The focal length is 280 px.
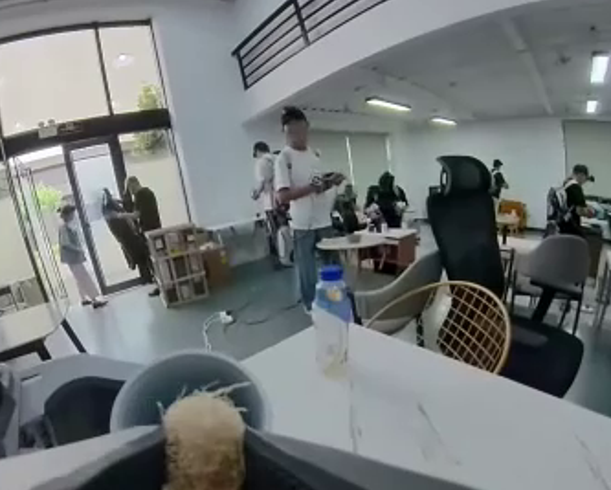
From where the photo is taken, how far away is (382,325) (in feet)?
3.782

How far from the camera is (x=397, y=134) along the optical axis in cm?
657.6

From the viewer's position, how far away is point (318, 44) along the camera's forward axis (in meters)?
3.177

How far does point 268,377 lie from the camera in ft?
1.591

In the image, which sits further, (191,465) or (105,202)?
(105,202)

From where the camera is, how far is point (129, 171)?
3649 millimetres

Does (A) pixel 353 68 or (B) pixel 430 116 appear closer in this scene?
(A) pixel 353 68

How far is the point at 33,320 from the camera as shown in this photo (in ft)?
2.820

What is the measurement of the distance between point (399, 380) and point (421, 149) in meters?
6.680

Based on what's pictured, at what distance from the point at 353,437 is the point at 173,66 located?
499.1 centimetres

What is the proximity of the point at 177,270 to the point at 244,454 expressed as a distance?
3151 millimetres

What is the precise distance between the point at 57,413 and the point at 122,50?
5.377 m

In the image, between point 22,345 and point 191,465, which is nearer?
point 191,465

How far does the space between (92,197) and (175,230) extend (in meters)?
1.784

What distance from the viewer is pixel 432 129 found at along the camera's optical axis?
5.962 meters

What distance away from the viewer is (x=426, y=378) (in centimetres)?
46.9

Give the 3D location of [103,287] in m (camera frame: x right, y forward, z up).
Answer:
(-2.945, 3.315, -0.557)

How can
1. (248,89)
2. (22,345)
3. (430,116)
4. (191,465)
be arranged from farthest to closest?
(430,116) → (248,89) → (22,345) → (191,465)

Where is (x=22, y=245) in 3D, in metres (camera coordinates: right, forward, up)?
(-3.925, 2.612, 0.182)

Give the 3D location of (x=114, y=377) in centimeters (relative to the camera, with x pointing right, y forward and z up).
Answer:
(-10.7, 12.1, -7.6)

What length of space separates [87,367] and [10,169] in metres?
4.654

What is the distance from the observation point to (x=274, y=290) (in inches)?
127.57

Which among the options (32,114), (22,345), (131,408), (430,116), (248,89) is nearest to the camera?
(131,408)
